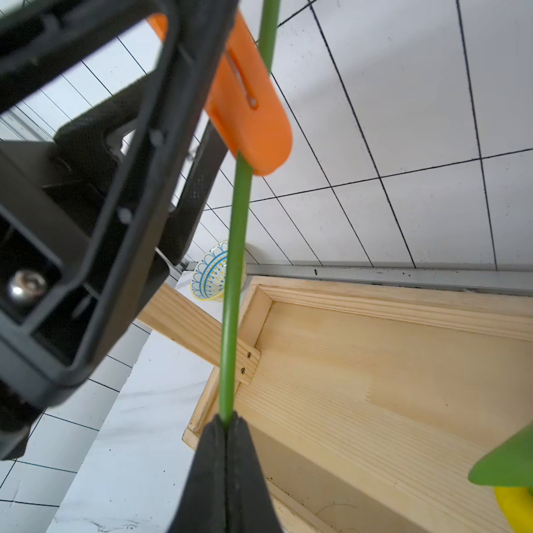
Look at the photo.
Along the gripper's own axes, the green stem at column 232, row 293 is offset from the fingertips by 0.001 m to the right, 0.043 m up and 0.011 m forward.
